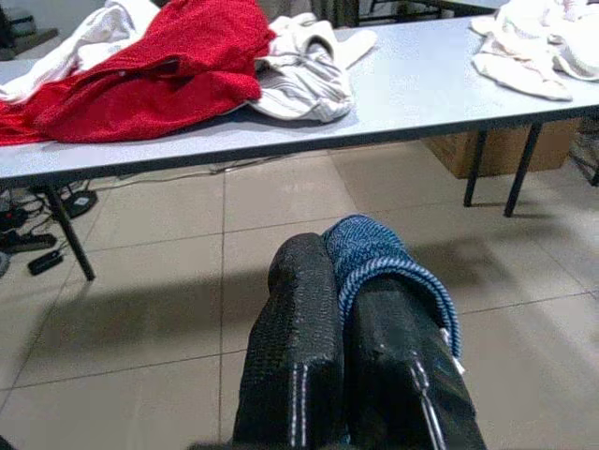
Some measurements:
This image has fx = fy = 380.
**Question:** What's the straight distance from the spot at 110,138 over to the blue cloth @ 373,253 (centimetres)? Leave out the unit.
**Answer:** 45.7

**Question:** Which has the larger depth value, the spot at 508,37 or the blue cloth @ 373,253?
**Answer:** spot at 508,37

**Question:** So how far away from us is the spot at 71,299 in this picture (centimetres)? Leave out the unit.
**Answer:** 115.5

